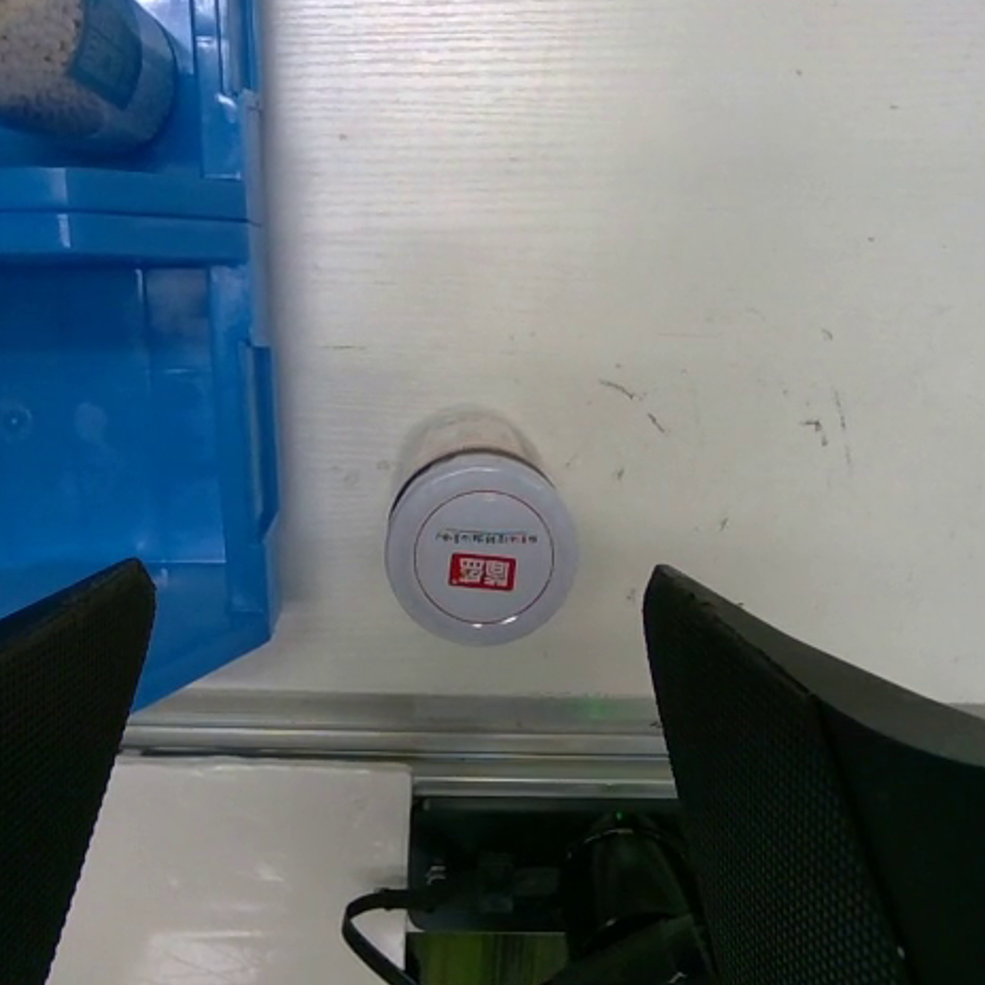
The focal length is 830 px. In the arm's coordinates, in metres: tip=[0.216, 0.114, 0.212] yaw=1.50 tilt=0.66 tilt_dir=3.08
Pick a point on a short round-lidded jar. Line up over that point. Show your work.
Short round-lidded jar: pixel (480, 550)
Going straight down, the gripper lands at: (422, 418)
Gap right in the image ≈ 0.021 m
Gap up in the image ≈ -0.029 m
Image right, in the arm's axes = (cos(yaw), sin(yaw)) = (cos(1.50), sin(1.50)) = (0.071, 0.997)
Image up, in the arm's axes = (-sin(yaw), cos(yaw)) = (-0.997, 0.071)
Move = gap right * image right + gap up * image up = 0.021 * (0.071, 0.997) + (-0.029) * (-0.997, 0.071) = (0.030, 0.019) m
New position = tip + move = (0.216, 0.114) + (0.030, 0.019) = (0.246, 0.133) m
Distance to move = sqrt(0.030^2 + 0.019^2) = 0.036 m
Lined up before moving (within 0.02 m)? 0.036 >= 0.02, so no
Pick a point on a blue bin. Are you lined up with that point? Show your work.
Blue bin: pixel (13, 387)
Going straight down, the gripper lands at: (422, 418)
Gap right in the image ≈ -0.169 m
Gap up in the image ≈ 0.012 m
Image right, in the arm's axes = (cos(yaw), sin(yaw)) = (cos(1.50), sin(1.50)) = (0.071, 0.997)
Image up, in the arm's axes = (-sin(yaw), cos(yaw)) = (-0.997, 0.071)
Move = gap right * image right + gap up * image up = -0.169 * (0.071, 0.997) + 0.012 * (-0.997, 0.071) = (-0.024, -0.168) m
New position = tip + move = (0.216, 0.114) + (-0.024, -0.168) = (0.192, -0.054) m
Distance to move = sqrt((-0.024)^2 + (-0.168)^2) = 0.170 m
Lined up (within 0.02 m)? 0.170 >= 0.02, so no
